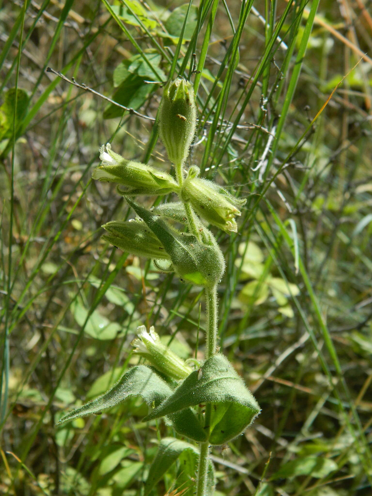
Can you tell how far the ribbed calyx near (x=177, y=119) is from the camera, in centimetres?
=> The distance from the camera to the ribbed calyx near (x=177, y=119) is 16.4 cm.
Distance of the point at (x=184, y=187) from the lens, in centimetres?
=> Along the camera's viewing axis, the point at (x=184, y=187) is 17.0 cm out.
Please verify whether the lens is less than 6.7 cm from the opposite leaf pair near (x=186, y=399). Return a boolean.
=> false
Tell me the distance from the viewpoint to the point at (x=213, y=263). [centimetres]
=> The depth of the point at (x=213, y=263) is 16.4 cm.
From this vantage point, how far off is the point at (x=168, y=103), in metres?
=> Seen from the camera, the point at (x=168, y=103) lies at a depth of 0.164 m.
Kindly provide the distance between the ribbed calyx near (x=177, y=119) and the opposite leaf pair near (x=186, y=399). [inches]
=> The 3D distance between the ribbed calyx near (x=177, y=119) and the opposite leaf pair near (x=186, y=399) comes to 2.6 in.
